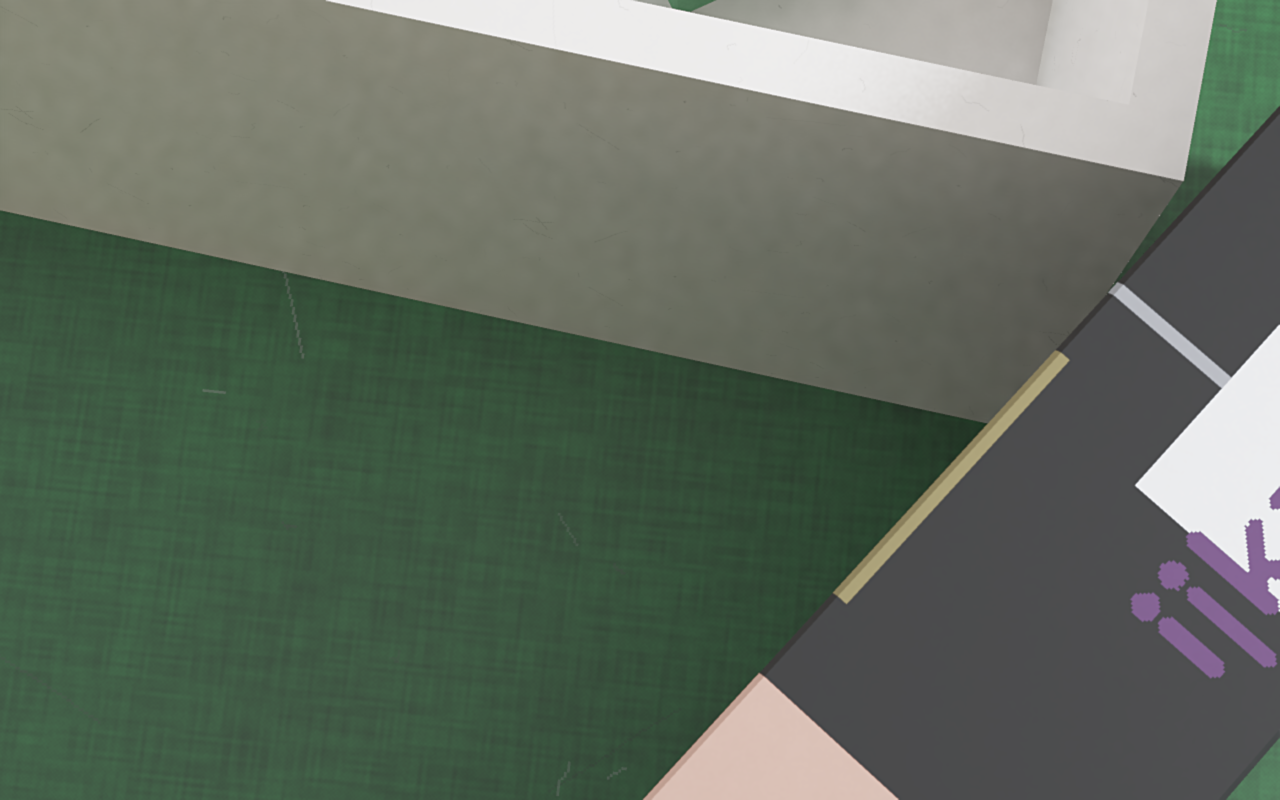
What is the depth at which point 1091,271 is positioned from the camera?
0.421m

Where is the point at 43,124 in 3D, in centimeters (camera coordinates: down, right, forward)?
(-5.1, -11.1, 47.5)

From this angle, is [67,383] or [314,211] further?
[67,383]

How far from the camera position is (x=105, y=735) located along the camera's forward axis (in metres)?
0.522

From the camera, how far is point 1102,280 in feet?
1.393

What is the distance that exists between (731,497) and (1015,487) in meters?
0.206

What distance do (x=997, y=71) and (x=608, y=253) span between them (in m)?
0.121

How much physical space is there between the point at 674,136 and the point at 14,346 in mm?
197

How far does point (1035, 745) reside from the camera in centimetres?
32.2

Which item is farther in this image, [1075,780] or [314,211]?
[314,211]

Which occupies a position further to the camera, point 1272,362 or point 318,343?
point 318,343

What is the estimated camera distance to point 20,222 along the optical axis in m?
0.546

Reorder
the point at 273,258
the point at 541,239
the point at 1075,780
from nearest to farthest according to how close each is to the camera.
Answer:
1. the point at 1075,780
2. the point at 541,239
3. the point at 273,258

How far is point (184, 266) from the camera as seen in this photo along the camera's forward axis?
54.4 centimetres

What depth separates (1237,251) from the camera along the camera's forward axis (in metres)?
0.337

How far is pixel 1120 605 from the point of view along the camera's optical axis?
1.070 ft

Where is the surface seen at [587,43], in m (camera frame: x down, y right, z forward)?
(-0.052, -0.008, 0.375)

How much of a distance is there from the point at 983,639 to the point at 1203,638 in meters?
0.028

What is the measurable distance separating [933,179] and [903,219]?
2.3 cm

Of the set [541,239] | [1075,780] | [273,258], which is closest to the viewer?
[1075,780]

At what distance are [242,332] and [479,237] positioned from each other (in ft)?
0.263

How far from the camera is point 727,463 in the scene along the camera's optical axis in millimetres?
535

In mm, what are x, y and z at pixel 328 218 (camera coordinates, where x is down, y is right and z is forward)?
(-35, -60, 494)
